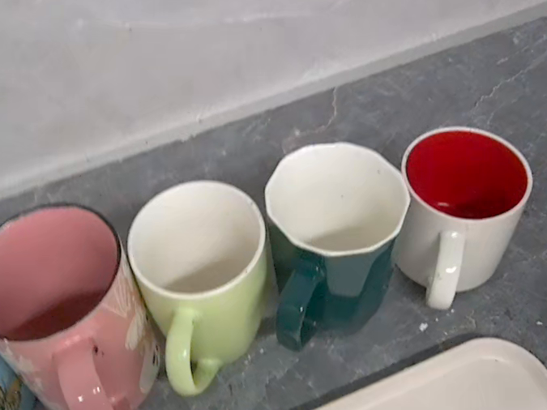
Query: On the image's horizontal axis, does the dark teal mug at (335, 191) fall left or right of the pale green mug at (199, 232)?
Result: right
Query: Based on the image, is the dark teal mug at (335, 191) more than 4.1 cm across?
Result: yes
Query: The dark teal mug at (335, 191) is the target. Which way does the white mug at (464, 171) have to move in the image to reach it, right or left?
Result: left
